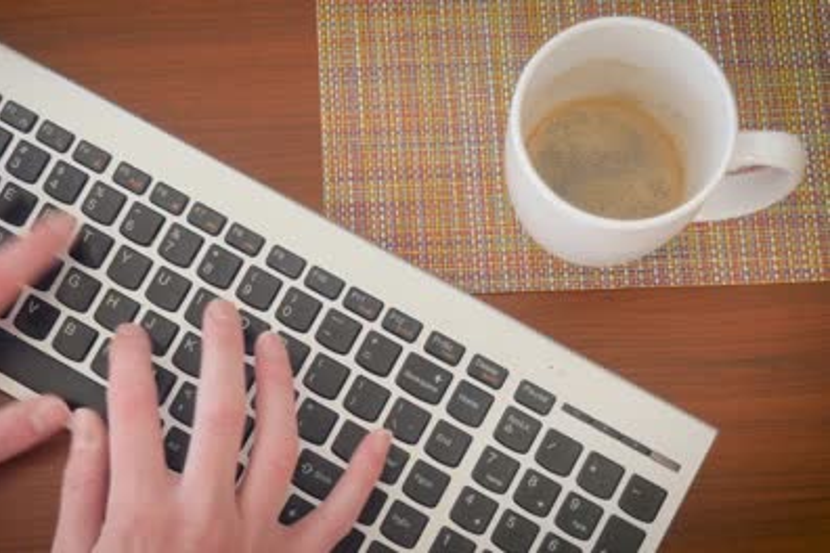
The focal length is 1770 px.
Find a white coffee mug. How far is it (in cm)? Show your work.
Location: (673, 105)
Endpoints: (510, 112), (803, 166)
Apparent size = √((803 − 510)² + (166 − 112)²) = 298 px
Physical size ≈ 11.9 cm
Depth = focal length × physical size ÷ apparent size = 1770 × 11.9 ÷ 298 = 70.7 cm
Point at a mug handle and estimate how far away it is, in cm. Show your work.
Location: (757, 174)
Endpoints: (694, 218), (797, 139)
Apparent size = √((797 − 694)² + (218 − 139)²) = 130 px
Physical size ≈ 5.2 cm
Depth = focal length × physical size ÷ apparent size = 1770 × 5.2 ÷ 130 = 70.8 cm
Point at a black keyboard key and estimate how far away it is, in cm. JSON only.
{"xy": [36, 369], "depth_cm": 74.9}
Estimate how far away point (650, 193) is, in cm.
73.5
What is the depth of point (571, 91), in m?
0.73
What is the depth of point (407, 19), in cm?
79.8
